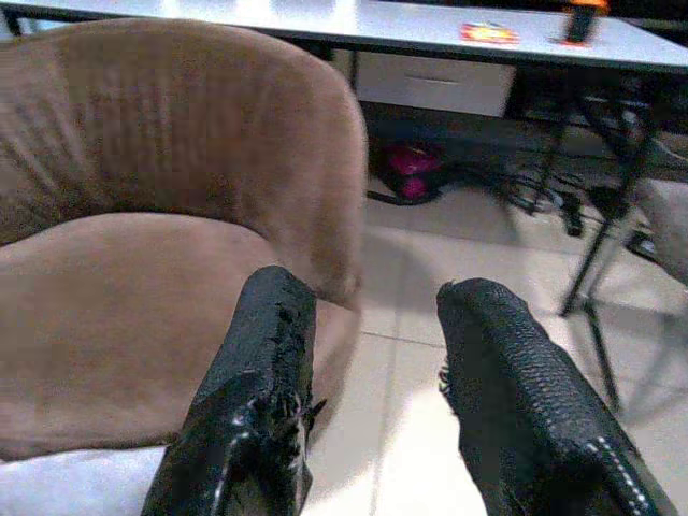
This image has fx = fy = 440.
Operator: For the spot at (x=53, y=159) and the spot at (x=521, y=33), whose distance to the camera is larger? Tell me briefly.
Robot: The spot at (x=521, y=33) is farther.
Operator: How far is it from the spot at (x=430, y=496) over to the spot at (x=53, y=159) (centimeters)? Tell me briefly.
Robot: About 97.7 cm apart.
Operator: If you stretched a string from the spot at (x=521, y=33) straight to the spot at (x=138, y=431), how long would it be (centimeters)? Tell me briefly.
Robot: 106.8 cm
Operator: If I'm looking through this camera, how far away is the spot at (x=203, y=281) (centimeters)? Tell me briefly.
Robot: The spot at (x=203, y=281) sits about 72.9 cm away.
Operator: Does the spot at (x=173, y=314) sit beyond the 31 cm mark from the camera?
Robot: yes
